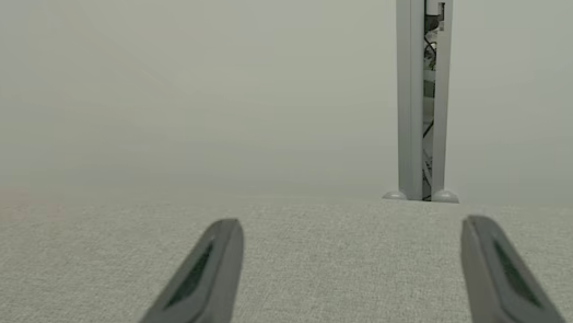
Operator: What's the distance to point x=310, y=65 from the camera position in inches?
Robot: 28.6
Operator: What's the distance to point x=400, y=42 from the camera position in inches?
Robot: 26.9
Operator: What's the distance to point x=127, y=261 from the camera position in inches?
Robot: 15.9
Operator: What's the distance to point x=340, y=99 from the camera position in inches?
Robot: 28.9
